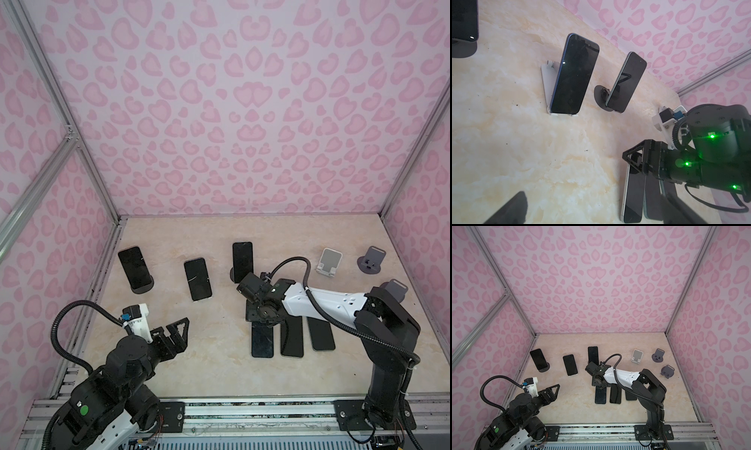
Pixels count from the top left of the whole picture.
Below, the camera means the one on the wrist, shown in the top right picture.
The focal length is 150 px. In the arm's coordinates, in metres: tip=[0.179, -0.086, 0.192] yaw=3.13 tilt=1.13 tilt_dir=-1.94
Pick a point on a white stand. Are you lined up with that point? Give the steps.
White stand: at (545, 81)
Where the gripper would land if it went straight down: (518, 208)
Offset right in the image ~ -0.003 m
Offset up in the image ~ 0.235 m
Image right, in the arm's axes = (cos(yaw), sin(yaw)) = (cos(3.13), sin(3.13)) = (-1.000, 0.012)
Image up, in the arm's axes = (-sin(yaw), cos(yaw)) = (-0.012, -1.000)
Move = offset right * image right + offset up * image up = -0.003 * (-1.000, 0.012) + 0.235 * (-0.012, -1.000) = (0.000, -0.235) m
New position = tip + move = (0.179, -0.086) + (0.000, -0.235) = (0.179, -0.321) m
Distance to move = sqrt(0.000**2 + (-0.235)**2) = 0.235 m
Lined up (within 0.02 m)? 0.235 >= 0.02, so no
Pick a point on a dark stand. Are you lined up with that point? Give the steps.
Dark stand: at (600, 95)
Where the gripper would land if it went straight down: (518, 208)
Offset right in the image ~ 0.164 m
Offset up in the image ~ 0.281 m
Image right, in the arm's axes = (cos(yaw), sin(yaw)) = (cos(3.13), sin(3.13)) = (-1.000, 0.012)
Image up, in the arm's axes = (-sin(yaw), cos(yaw)) = (-0.012, -1.000)
Move = offset right * image right + offset up * image up = 0.164 * (-1.000, 0.012) + 0.281 * (-0.012, -1.000) = (-0.167, -0.279) m
New position = tip + move = (0.179, -0.086) + (-0.167, -0.279) = (0.012, -0.365) m
Distance to move = sqrt((-0.167)**2 + (-0.279)**2) = 0.325 m
Lined up (within 0.02 m)? 0.325 >= 0.02, so no
